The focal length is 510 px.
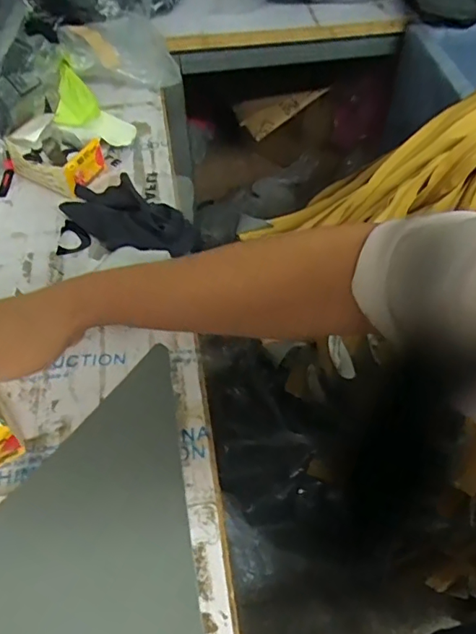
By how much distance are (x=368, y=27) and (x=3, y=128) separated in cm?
59.2

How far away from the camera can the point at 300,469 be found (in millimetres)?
688

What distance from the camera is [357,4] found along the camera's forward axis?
34.76 inches

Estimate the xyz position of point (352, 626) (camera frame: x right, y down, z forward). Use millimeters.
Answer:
(225, 605, 997)

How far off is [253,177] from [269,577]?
101.0cm

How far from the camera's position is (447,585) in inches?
26.06

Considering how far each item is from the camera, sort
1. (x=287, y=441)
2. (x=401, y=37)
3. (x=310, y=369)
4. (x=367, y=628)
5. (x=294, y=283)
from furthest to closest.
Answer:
(x=367, y=628) > (x=401, y=37) > (x=287, y=441) > (x=310, y=369) > (x=294, y=283)

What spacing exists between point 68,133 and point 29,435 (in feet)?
1.19

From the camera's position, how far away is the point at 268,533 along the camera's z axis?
74.7 centimetres

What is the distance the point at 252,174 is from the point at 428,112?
651 mm

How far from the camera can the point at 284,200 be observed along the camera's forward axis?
1.33 meters

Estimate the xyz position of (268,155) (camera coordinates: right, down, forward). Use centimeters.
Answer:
(9.1, -48.5, 153.7)

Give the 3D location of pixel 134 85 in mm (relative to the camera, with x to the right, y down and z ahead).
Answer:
(-142, -318, 704)

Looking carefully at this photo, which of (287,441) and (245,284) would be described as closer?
(245,284)

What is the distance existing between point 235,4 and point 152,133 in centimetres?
41.3

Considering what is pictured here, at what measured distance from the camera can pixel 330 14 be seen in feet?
2.91

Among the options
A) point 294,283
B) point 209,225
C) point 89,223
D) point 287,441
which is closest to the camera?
point 294,283

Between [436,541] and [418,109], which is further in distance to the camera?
[418,109]

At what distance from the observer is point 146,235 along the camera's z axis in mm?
517

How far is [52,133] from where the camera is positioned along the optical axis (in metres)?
0.62

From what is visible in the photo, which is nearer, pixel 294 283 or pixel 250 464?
pixel 294 283

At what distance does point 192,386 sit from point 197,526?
0.12 metres

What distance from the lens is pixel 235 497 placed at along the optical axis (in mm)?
723
